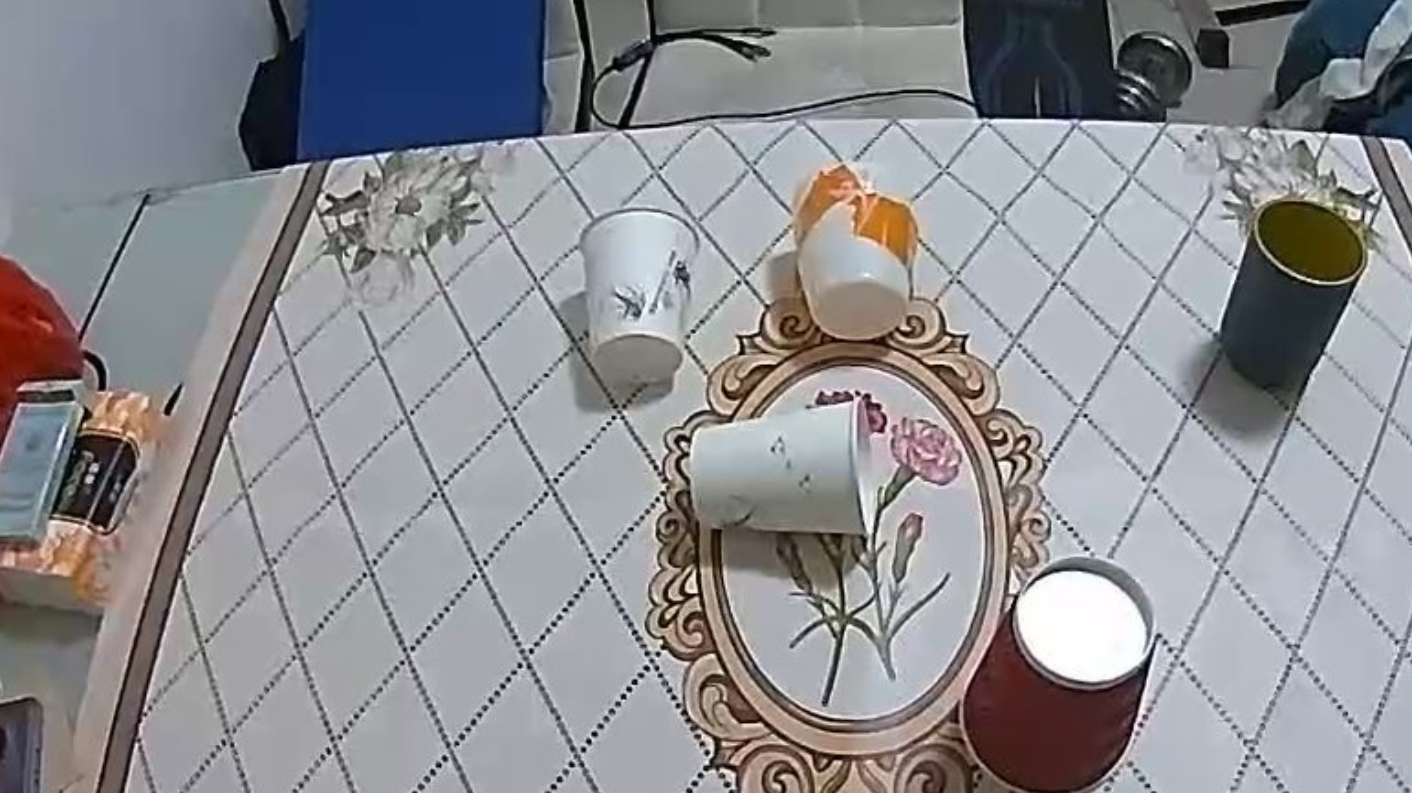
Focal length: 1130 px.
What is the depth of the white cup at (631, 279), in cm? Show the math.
Actual span ≈ 12.0 cm
Edge pixels: (621, 404), (638, 208)
Apparent span = sqrt((638 - 621)^2 + (404 - 208)^2) = 197 px
Distance = focal length * actual span / apparent span = 1130 * 12.0 / 197 = 68.8 cm
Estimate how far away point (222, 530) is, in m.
0.63
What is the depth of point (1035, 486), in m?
0.64
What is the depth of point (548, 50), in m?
1.30
